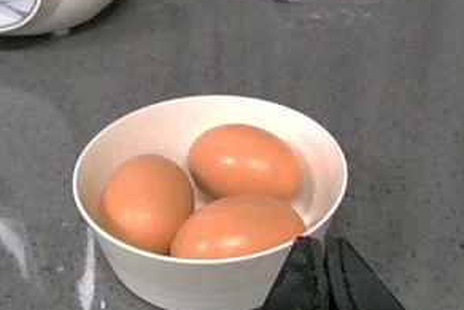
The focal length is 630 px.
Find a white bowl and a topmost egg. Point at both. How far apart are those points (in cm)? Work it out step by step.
White bowl: at (229, 286), depth ≈ 24.2 cm
Topmost egg: at (237, 159), depth ≈ 30.0 cm
Offset across the image ≈ 4.5 cm
Depth offset = 30.0 - 24.2 = 5.8 cm
Straight-line distance = √(offset across the image² + depth offset²) = √(4.5² + 5.8²) = 7.3 cm
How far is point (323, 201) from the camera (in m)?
0.29
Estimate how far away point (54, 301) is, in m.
0.27
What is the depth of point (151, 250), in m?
0.26
